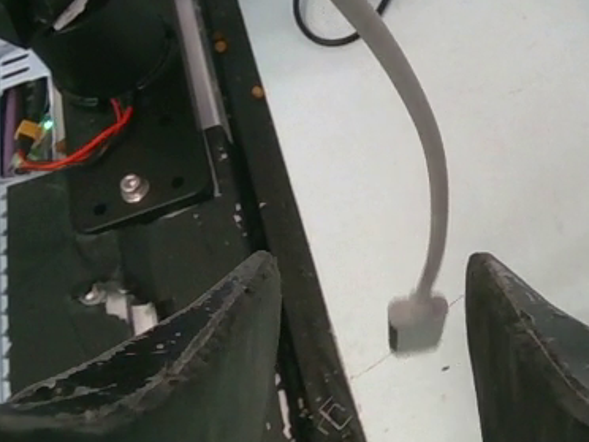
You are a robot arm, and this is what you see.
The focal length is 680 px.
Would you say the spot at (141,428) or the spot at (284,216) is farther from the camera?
The spot at (284,216)
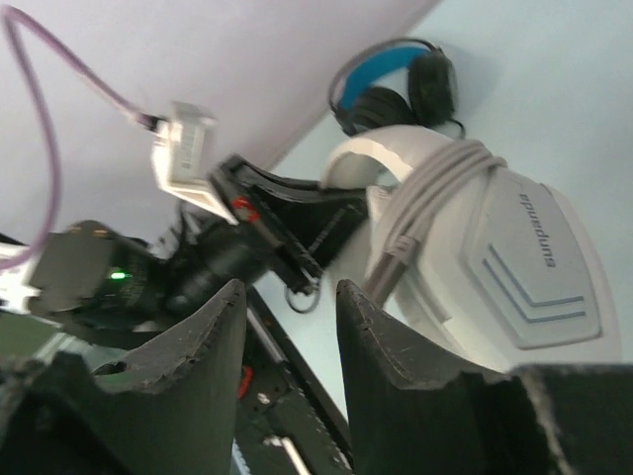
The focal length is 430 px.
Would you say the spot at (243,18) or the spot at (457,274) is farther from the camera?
The spot at (243,18)
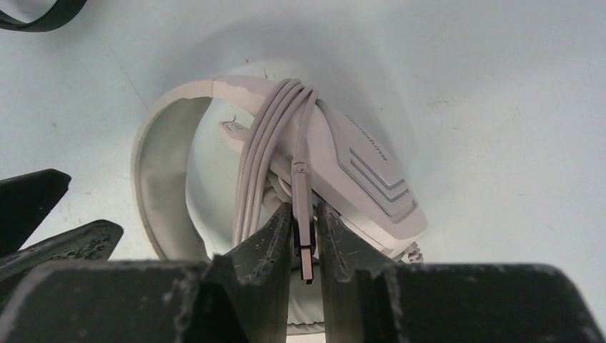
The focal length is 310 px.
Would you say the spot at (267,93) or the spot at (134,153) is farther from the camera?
The spot at (134,153)
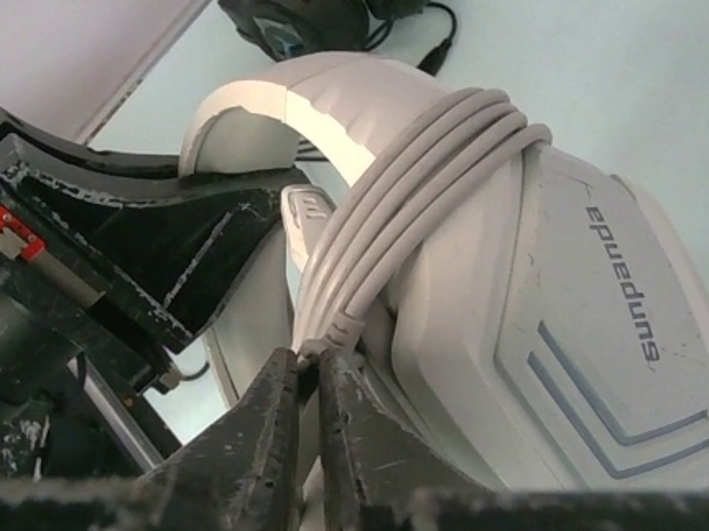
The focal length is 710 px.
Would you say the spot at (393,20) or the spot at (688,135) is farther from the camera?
The spot at (393,20)
